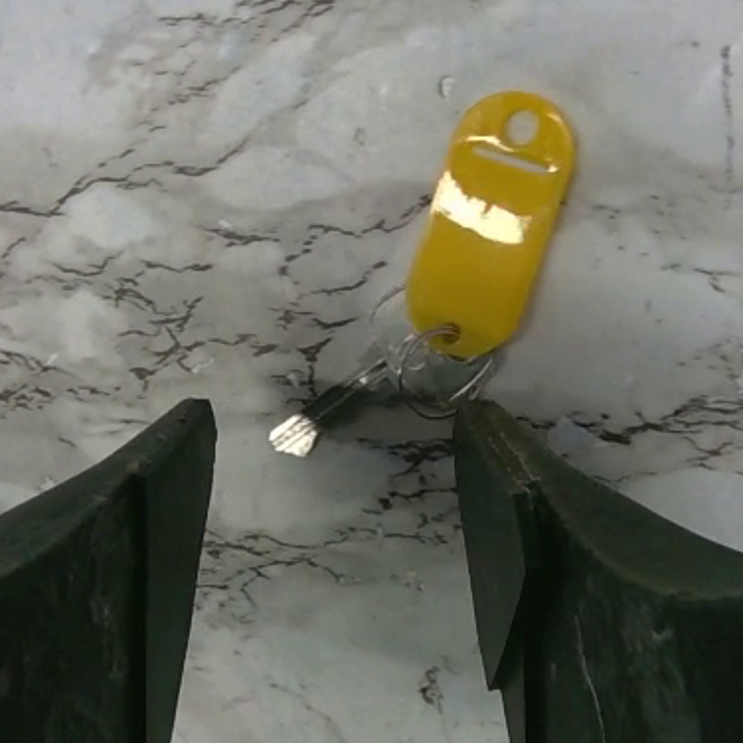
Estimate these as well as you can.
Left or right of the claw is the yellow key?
right

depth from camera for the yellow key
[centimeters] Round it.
14

